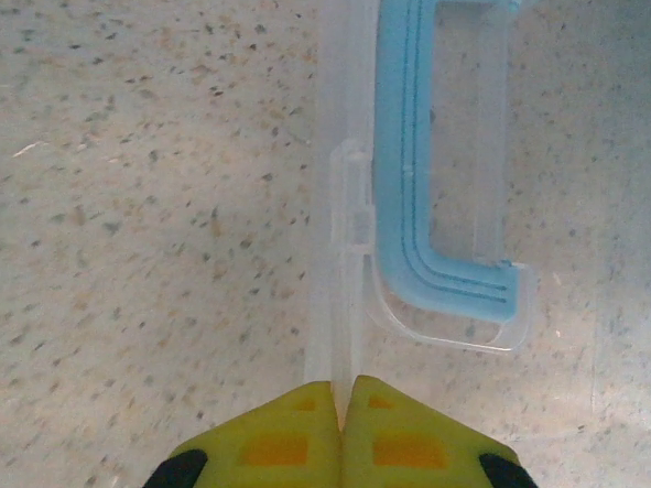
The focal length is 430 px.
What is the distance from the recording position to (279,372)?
0.15 meters

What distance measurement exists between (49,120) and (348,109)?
0.09 metres

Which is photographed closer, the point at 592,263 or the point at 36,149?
the point at 36,149

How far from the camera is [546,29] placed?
0.17 m

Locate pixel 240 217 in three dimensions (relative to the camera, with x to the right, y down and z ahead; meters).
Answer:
(-0.028, -0.009, 0.142)

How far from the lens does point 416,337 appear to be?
6.24 inches

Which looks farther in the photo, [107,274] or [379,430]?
[107,274]

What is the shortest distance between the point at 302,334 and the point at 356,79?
9.1cm

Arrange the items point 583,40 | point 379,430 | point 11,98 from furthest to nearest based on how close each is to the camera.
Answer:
point 583,40 > point 11,98 > point 379,430

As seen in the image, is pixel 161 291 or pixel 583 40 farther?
pixel 583 40

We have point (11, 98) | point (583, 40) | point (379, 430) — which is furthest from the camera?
point (583, 40)

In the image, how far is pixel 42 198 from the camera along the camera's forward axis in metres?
0.13

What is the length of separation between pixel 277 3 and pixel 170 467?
0.14m

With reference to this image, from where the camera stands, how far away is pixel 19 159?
126 mm

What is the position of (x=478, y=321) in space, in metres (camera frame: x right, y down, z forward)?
(0.060, 0.030, 0.165)

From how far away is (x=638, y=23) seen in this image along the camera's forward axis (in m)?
0.18

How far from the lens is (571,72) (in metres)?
0.18

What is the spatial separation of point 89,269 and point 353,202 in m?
0.09

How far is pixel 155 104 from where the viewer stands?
0.14 metres

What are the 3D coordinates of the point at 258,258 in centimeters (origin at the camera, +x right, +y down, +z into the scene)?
(-2.2, 0.5, 14.4)

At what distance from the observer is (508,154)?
0.17 m

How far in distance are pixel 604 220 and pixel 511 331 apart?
65 mm

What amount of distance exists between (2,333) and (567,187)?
0.21 meters
